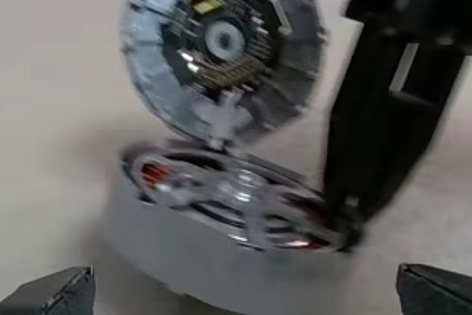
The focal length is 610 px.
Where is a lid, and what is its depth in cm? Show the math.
Location: (221, 42)
Edges: (131, 73), (315, 2)
Apparent size = √((315 - 131)² + (73 - 2)²) = 197 px
Real size ≈ 7.3 cm
Depth = focal length · real size / apparent size = 610 · 7.3 / 197 = 22.6 cm
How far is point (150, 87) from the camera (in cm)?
23.2
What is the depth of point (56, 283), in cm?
9.0
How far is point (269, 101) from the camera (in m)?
0.24
